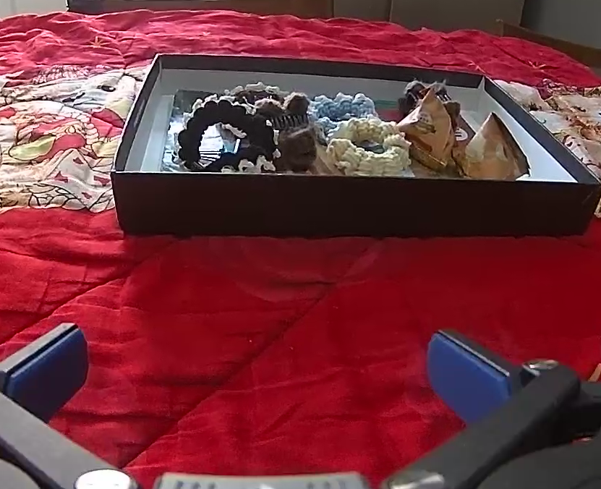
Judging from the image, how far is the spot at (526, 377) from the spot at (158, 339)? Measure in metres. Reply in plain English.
Approximately 0.182 m.

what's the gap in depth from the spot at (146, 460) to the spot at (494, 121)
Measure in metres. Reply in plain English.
0.166 m behind.

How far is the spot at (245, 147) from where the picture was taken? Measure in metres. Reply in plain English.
Roughly 0.333 m.

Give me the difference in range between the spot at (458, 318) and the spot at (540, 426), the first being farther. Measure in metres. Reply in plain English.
Close to 0.192 m.

